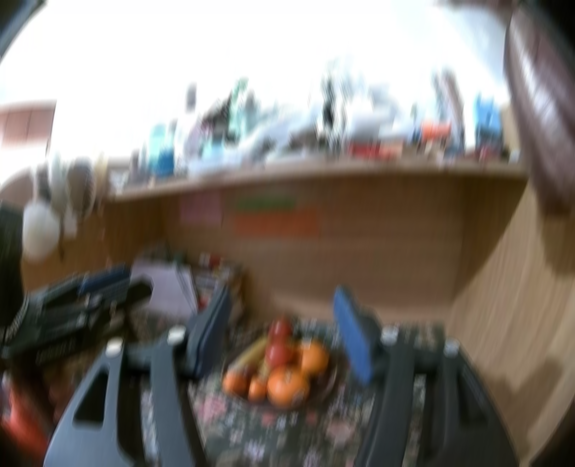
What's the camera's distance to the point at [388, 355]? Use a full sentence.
The point at [388, 355] sits 6.5 cm from the camera.
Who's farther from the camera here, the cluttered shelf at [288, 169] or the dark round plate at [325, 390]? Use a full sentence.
Of the cluttered shelf at [288, 169] and the dark round plate at [325, 390], the more distant from the viewpoint is the dark round plate.
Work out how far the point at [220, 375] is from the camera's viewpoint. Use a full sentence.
The distance from the camera to the point at [220, 375] comes out to 33.5 cm.
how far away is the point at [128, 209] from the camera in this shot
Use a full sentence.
Looking through the camera, the point at [128, 209] is about 48.7 cm away.
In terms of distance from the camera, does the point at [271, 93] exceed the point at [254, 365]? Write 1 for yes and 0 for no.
1
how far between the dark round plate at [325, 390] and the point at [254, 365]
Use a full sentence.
As the crow flies, the dark round plate at [325, 390] to the point at [254, 365] is 11.9 cm.
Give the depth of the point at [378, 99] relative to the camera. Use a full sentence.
Measured from the camera, the point at [378, 99] is 35.8 cm away.
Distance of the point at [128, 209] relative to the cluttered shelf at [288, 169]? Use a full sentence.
The direct distance between the cluttered shelf at [288, 169] and the point at [128, 209] works out to 48.6 cm.
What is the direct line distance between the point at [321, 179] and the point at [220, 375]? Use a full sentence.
The Euclidean distance from the point at [321, 179] to the point at [220, 375] measures 42.2 cm.
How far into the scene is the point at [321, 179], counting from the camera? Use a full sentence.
The depth at the point at [321, 179] is 42.8 cm.
